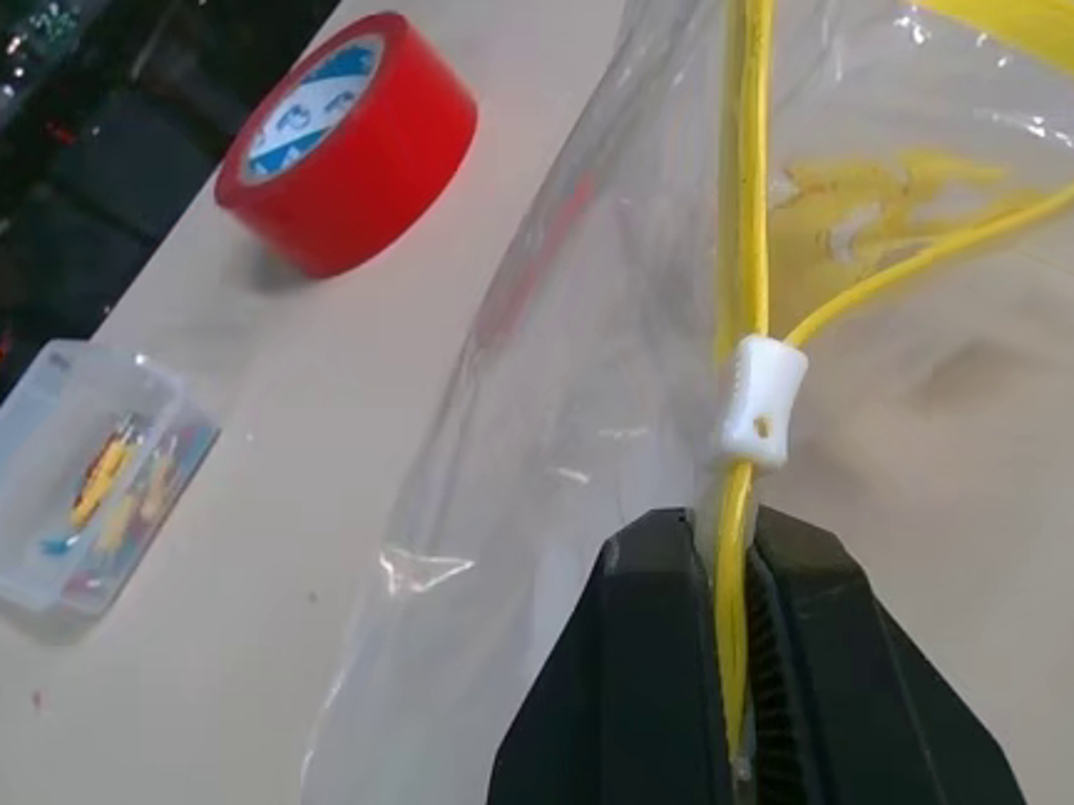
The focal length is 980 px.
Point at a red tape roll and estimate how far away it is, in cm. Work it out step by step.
Position in the image: (351, 147)
Edge pixels: (263, 235), (439, 60)
Size in pixels = √((439 - 263)² + (235 - 60)²) = 248 px
Physical size ≈ 10.0 cm
Depth = focal length × physical size / size in pixels = 980 × 10.0 / 248 = 39.5 cm
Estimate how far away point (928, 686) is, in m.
0.07
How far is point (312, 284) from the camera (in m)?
0.41
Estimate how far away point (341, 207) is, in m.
0.38
